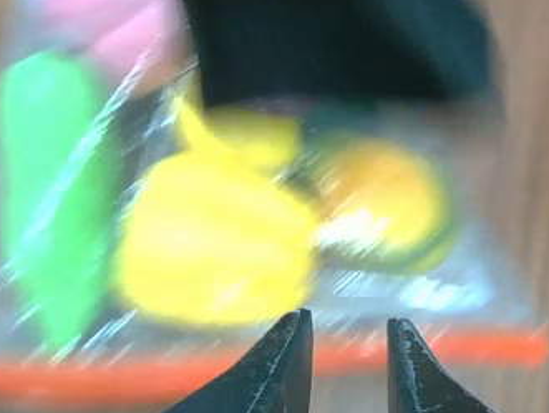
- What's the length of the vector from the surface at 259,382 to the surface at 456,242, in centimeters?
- Straight line: 30.0 cm.
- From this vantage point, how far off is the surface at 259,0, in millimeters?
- The surface at 259,0 sits about 116 mm away.
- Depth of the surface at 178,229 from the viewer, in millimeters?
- That's 296 mm.
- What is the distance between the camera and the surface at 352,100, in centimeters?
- I'd estimate 13.0 cm.
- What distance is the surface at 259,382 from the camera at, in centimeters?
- Looks like 10.1 cm.
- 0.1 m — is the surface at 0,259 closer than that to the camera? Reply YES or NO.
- NO
